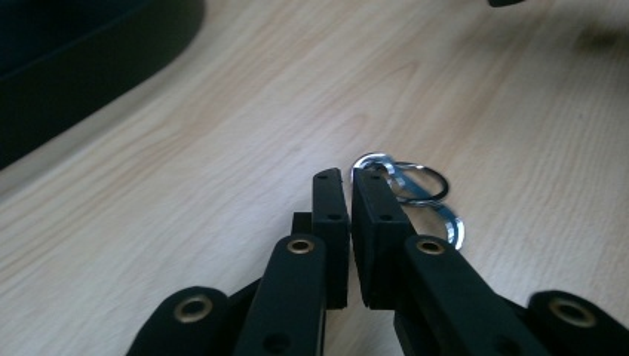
- Estimate how far from the lens the spot at (606,46) is. Use a full sentence.
- Relative to the camera, the spot at (606,46) sits at a depth of 180 millimetres.
- If you stretched a string from the spot at (427,160) straight to the clip at (416,184), how long would it be? Use a full sentence.
- distance from the spot at (427,160) to the clip at (416,184) is roughly 17 millimetres
- distance from camera to the clip at (416,184)? Use a full sentence.
- The camera sees the clip at (416,184) at a depth of 123 millimetres.
